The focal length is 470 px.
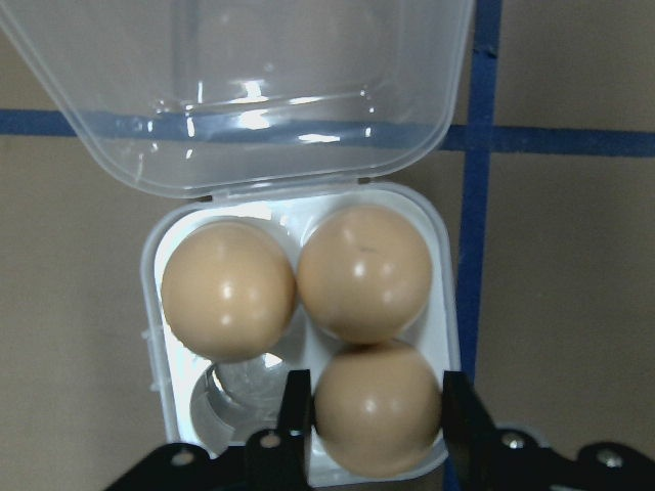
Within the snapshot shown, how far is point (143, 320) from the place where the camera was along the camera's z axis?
0.19 metres

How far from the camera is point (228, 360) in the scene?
14.0 cm

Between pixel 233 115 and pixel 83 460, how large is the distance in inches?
6.19

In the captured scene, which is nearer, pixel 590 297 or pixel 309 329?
pixel 309 329

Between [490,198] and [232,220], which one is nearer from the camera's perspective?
[232,220]

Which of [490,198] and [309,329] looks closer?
[309,329]

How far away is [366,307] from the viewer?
0.13 m

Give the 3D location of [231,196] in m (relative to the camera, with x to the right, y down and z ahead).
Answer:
(-0.033, -0.016, 0.158)

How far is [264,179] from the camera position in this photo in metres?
0.16

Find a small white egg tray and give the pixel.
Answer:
(155, 308)

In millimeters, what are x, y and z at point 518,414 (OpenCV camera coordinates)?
(78, 70, 197)

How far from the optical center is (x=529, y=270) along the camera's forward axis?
0.625 feet

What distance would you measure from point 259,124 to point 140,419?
13.1 cm

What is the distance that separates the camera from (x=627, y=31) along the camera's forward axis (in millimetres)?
180

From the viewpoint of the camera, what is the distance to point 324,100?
0.18 m

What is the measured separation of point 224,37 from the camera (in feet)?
0.59

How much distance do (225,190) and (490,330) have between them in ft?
0.39

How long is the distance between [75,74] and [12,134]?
3.5cm
